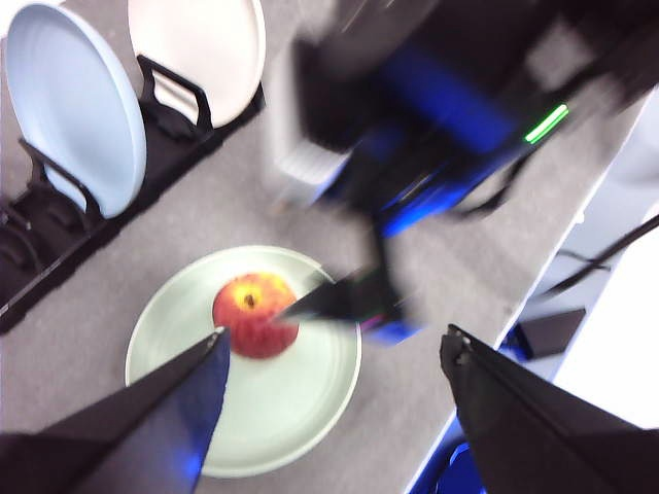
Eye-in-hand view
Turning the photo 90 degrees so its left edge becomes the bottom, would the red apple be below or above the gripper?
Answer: Below
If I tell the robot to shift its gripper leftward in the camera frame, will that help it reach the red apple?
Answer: Yes
